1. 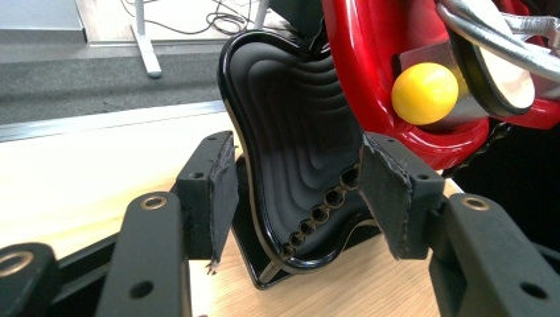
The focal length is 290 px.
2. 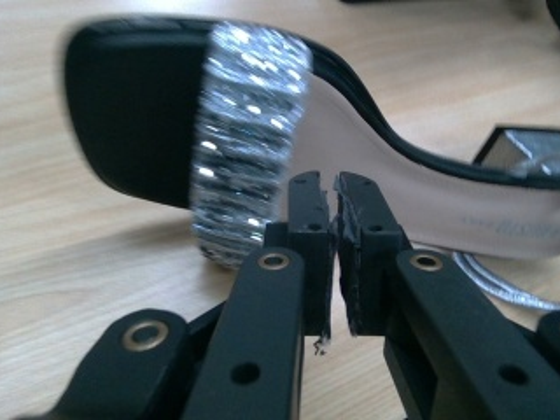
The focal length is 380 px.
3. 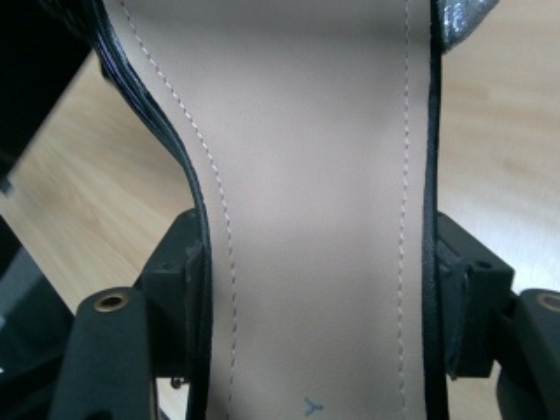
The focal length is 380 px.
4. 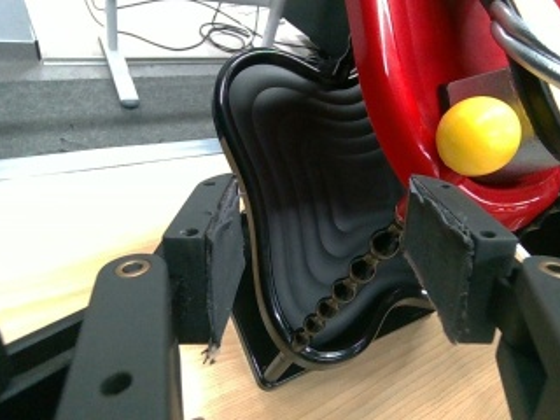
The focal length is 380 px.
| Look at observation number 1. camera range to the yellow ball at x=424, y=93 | 14.1 cm |
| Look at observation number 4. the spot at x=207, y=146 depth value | 150.7 cm |
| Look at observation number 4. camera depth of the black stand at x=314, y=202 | 37.3 cm |
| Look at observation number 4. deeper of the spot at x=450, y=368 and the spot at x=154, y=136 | the spot at x=154, y=136 |
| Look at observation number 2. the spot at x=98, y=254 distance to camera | 17.7 cm |
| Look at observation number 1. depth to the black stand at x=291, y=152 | 36.6 cm |
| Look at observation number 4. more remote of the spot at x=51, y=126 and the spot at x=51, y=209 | the spot at x=51, y=126 |
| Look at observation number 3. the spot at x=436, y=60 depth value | 8.1 cm |
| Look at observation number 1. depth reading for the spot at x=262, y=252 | 41.6 cm |
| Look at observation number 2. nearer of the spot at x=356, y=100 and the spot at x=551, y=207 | the spot at x=356, y=100 |
